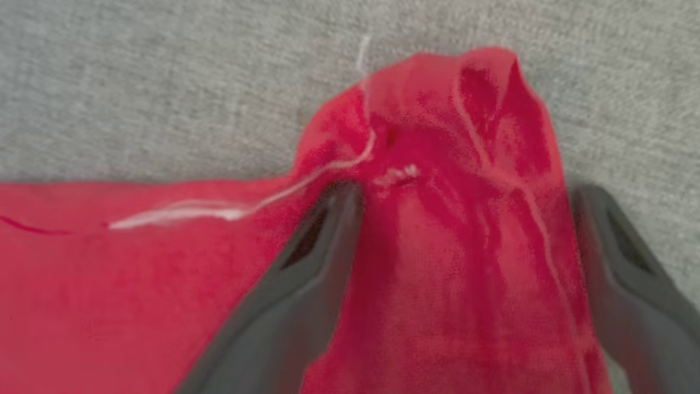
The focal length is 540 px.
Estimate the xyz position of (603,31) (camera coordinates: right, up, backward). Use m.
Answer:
(0.044, 0.029, -0.086)

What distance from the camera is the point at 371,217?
10.3cm

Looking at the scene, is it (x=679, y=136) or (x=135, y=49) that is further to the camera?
(x=135, y=49)

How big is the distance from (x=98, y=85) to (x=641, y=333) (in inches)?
4.37

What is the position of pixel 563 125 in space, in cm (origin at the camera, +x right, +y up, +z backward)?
(3.8, 1.3, -9.0)

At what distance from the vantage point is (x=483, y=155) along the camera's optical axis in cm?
9.2

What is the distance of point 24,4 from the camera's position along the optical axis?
12.1 centimetres

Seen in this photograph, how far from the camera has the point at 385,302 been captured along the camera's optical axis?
0.348ft

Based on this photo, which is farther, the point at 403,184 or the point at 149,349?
the point at 149,349

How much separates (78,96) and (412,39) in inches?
2.82

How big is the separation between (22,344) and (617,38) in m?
0.14

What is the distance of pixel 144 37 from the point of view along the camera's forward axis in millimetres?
113

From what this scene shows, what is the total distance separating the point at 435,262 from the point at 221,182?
0.04 m

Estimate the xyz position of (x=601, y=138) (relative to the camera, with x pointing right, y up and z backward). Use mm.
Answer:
(44, 10, -89)

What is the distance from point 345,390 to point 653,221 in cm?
6.8

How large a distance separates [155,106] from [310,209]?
41 mm

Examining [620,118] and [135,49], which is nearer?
[620,118]

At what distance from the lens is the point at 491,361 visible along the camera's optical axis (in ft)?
0.33

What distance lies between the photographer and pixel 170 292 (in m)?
0.12

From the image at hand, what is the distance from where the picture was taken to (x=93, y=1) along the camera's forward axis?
0.381ft

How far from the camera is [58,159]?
0.12 meters
